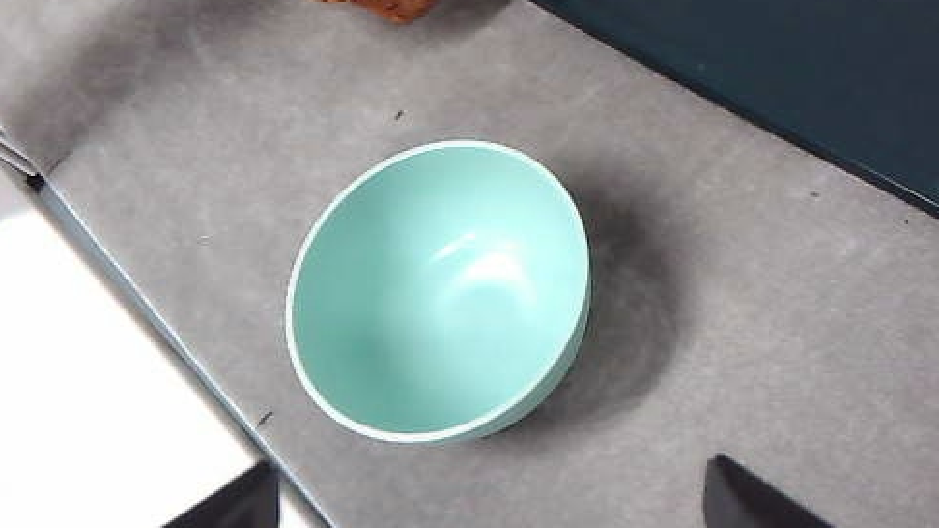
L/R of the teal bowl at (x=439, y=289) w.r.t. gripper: Left
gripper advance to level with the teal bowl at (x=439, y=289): 244 millimetres
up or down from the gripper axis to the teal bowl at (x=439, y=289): Down
